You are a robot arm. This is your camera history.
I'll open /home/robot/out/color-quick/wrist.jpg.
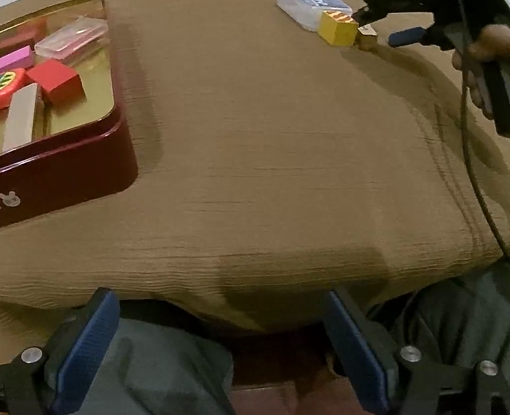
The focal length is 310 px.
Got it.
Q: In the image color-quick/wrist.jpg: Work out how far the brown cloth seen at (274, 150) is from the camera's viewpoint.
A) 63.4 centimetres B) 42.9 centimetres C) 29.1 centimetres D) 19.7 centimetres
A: D
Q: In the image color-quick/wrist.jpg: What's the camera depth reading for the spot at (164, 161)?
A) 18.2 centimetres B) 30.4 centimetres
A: A
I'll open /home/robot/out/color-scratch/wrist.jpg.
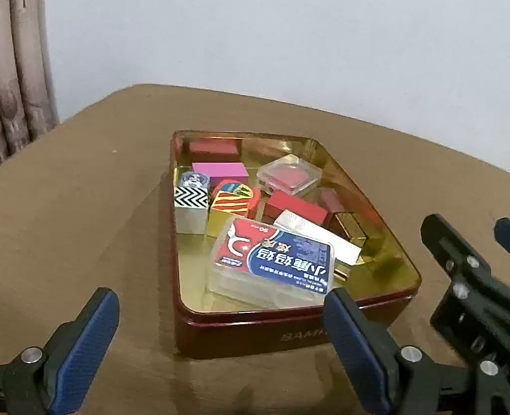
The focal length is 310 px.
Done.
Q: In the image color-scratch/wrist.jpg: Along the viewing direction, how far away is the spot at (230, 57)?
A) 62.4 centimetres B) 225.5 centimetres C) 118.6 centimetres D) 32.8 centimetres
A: A
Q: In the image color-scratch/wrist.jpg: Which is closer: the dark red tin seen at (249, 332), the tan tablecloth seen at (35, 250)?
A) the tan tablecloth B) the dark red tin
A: B
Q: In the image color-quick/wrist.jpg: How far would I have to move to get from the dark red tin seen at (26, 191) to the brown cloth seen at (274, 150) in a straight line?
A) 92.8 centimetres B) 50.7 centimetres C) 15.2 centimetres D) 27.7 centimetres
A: C
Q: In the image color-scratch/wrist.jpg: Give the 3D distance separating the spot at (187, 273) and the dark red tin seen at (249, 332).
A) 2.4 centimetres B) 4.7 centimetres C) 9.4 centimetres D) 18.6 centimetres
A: C
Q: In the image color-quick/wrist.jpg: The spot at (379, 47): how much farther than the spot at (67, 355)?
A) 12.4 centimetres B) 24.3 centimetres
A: B
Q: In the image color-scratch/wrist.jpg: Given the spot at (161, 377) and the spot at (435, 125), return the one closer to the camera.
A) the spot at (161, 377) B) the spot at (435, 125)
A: A
